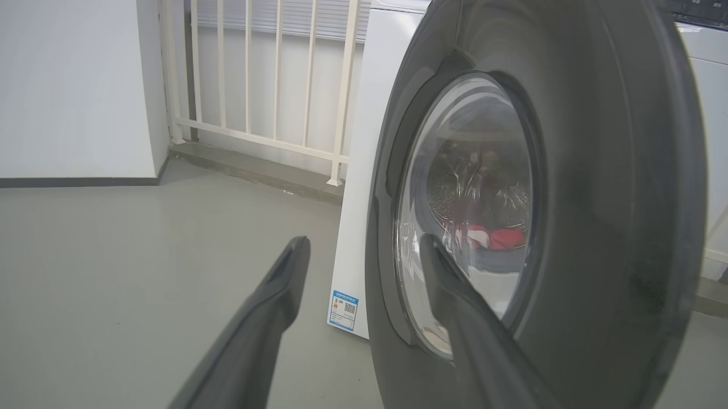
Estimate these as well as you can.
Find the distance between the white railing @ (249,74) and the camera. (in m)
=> 1.411 m or so.
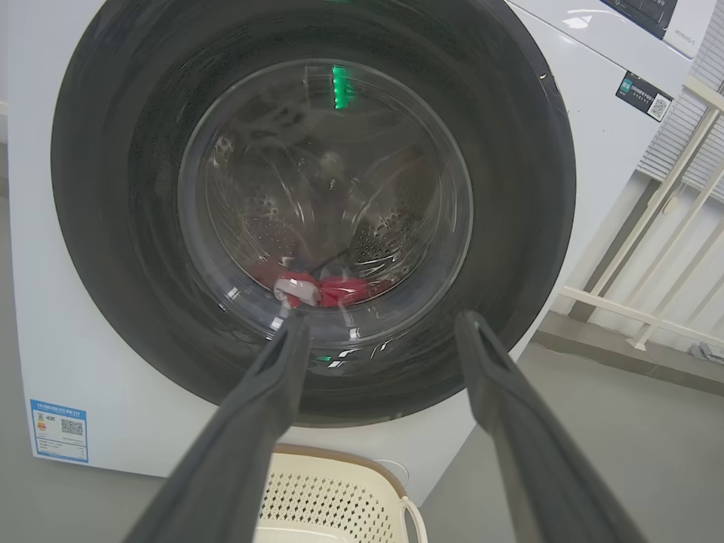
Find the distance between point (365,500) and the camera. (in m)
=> 0.538 m or so.
